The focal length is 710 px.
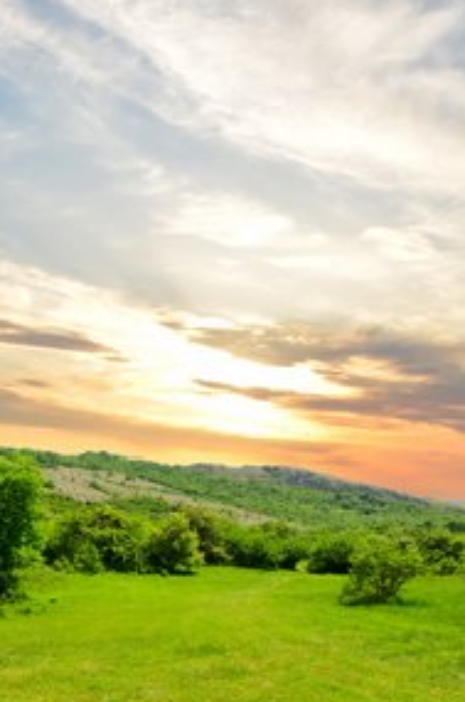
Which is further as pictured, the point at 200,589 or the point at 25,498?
the point at 200,589

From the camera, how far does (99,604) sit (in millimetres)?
53278

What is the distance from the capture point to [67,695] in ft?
76.5

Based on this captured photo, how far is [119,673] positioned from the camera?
26778mm

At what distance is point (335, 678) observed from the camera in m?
26.1

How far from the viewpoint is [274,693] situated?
78.4ft

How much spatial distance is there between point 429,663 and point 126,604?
30.9m

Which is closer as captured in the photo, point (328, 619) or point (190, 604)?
point (328, 619)

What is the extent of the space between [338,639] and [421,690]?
38.6 feet

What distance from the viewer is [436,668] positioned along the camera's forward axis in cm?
2809

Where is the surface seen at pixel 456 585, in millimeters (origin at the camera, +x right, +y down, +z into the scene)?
(17988, 19130, 55013)

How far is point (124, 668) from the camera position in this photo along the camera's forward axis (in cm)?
2775

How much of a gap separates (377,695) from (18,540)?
39337 millimetres

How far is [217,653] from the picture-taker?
103 ft

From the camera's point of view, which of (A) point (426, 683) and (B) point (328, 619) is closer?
(A) point (426, 683)

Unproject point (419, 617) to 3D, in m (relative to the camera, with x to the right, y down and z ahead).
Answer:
(11.50, 16.58, 41.73)

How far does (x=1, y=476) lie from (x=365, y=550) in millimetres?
30269

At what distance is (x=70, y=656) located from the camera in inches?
1201

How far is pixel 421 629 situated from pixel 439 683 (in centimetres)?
1119

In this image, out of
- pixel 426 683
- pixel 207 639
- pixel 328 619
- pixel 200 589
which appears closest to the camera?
pixel 426 683

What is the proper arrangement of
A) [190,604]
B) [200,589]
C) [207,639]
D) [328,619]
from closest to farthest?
[207,639] → [328,619] → [190,604] → [200,589]

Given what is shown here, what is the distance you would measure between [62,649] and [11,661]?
3.78 m

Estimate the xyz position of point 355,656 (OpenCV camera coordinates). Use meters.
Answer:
(5.69, 14.26, 31.00)
